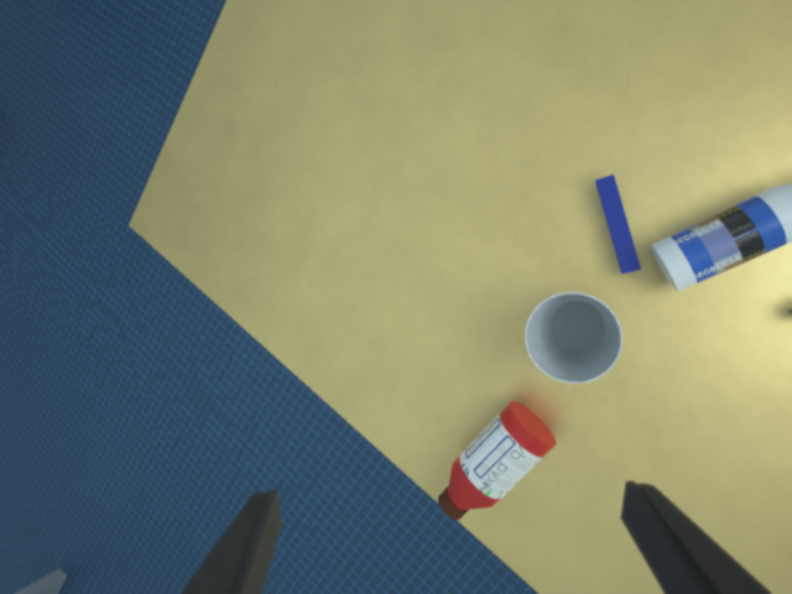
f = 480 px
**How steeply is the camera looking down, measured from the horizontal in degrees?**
67

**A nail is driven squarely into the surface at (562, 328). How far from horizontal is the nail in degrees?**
90

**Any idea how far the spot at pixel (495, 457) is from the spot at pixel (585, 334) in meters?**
0.142

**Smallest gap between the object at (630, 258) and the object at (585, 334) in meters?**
0.034

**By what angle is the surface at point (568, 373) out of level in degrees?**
84

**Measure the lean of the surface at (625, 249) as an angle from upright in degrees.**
90

